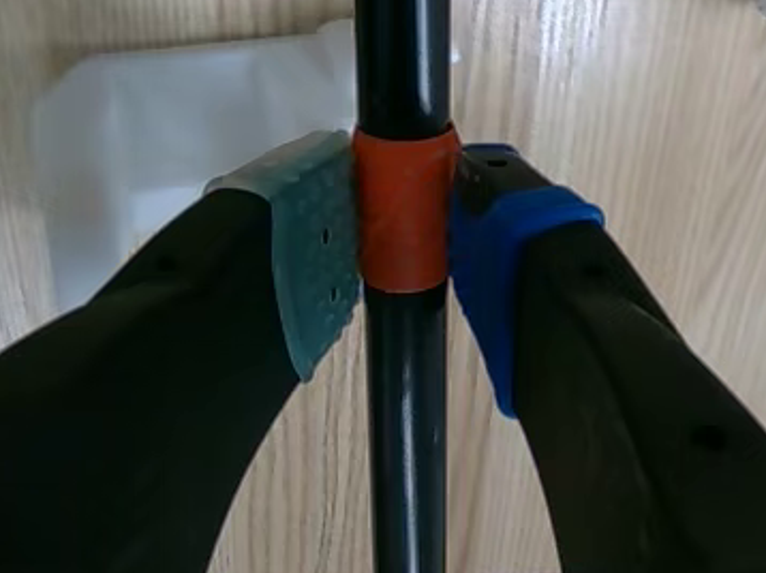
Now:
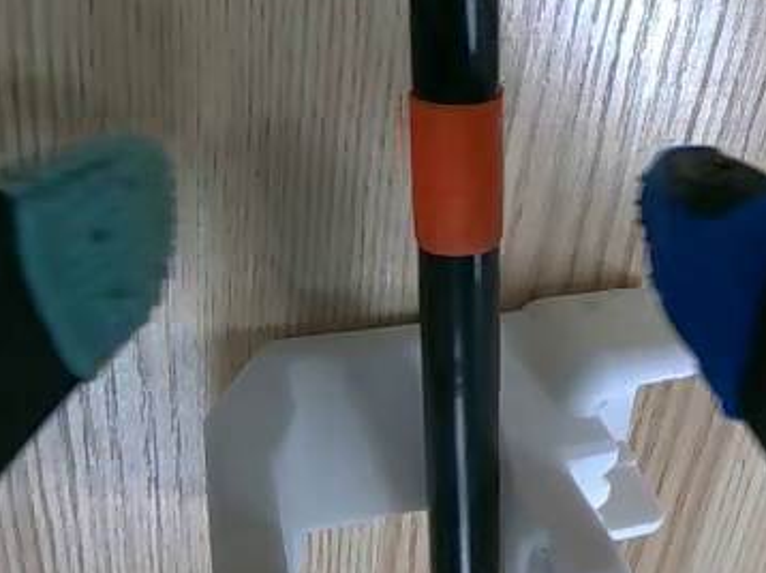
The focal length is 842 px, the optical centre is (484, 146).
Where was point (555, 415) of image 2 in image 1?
[339, 95]
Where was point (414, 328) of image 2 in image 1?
[218, 44]
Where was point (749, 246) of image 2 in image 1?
on the gripper
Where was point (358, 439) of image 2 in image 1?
[171, 122]
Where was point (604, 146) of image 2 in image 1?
out of view
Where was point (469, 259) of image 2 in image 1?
moved
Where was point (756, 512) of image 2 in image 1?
hidden
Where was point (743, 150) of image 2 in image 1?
out of view
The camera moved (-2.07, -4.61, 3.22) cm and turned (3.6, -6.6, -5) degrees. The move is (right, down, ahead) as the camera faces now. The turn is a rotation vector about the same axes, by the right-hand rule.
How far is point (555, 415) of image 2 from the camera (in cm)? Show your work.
Match in image 1: (339, 95)
Lens distortion: small
Corrected for the turn = (339, 95) rotated by (-3.6, 6.6, 5) degrees = (440, 140)
Parallax in y = 140 - 415 = -275 px
Pixels from centre = 140 - 146 = -6 px
Depth = (focal length × move down - pixels from centre × move ahead) / parallax = (842 × (-4.61) - (-6) × 3.22) / (-275) = (-3881.62 - (-19.32)) / (-275) = -3862.3 / (-275) = 14.0 cm
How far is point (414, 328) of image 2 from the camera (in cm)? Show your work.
Match in image 1: (218, 44)
Lens distortion: small
Corrected for the turn = (218, 44) rotated by (-3.6, 6.6, 5) degrees = (330, 82)
Parallax in y = 82 - 328 = -246 px
Pixels from centre = 82 - 146 = -64 px
Depth = (focal length × move down - pixels from centre × move ahead) / parallax = (842 × (-4.61) - (-64) × 3.22) / (-246) = (-3881.62 - (-206.08)) / (-246) = -3675.54 / (-246) = 14.9 cm
